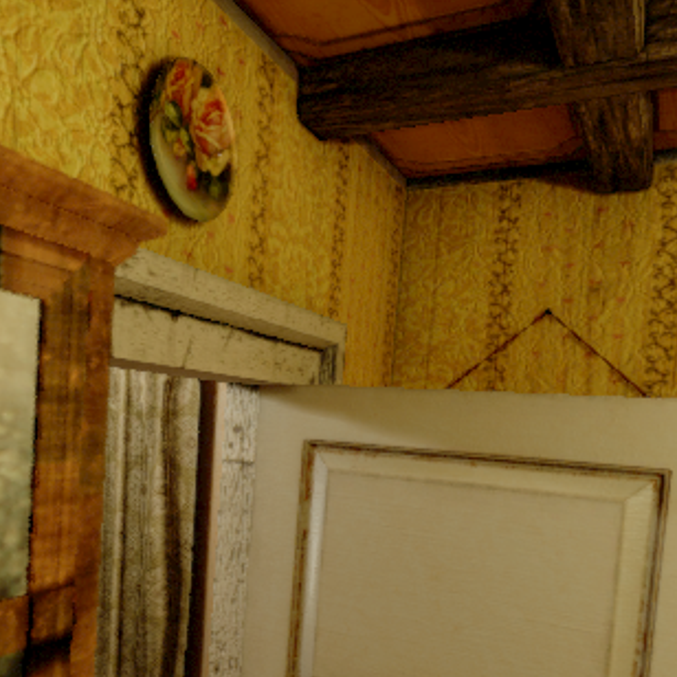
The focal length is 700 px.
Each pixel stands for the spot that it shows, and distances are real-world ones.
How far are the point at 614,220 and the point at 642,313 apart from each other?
1.02ft

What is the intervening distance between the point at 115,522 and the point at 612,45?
8.07 ft

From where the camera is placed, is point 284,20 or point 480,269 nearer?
point 284,20

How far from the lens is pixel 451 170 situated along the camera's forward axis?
265 cm

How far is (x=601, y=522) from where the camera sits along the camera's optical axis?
1.53m

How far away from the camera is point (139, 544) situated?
294 cm

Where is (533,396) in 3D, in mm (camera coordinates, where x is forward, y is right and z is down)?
(1622, 419, 143)

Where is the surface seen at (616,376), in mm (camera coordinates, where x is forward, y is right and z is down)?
(2376, 865, 147)

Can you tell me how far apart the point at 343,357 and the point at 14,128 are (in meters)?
1.16

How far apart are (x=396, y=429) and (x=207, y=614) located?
1621 millimetres

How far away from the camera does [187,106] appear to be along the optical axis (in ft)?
4.86

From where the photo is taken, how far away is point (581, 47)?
1609mm

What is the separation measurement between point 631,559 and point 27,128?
1405 mm

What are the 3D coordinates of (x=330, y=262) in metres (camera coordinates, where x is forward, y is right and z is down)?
(2.15, -0.04, -0.20)

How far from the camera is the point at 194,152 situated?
1501mm

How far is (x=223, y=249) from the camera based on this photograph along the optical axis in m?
1.62

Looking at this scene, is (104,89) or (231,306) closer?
(104,89)

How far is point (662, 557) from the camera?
1473 millimetres

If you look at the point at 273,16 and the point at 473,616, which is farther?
the point at 273,16

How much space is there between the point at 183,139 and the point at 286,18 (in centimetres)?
45

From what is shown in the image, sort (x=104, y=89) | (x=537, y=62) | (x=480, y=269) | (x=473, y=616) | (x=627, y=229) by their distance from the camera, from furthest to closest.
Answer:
(x=480, y=269), (x=627, y=229), (x=537, y=62), (x=473, y=616), (x=104, y=89)

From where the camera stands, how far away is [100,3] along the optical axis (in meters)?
1.27

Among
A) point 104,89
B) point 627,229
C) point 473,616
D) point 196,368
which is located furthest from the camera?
point 627,229
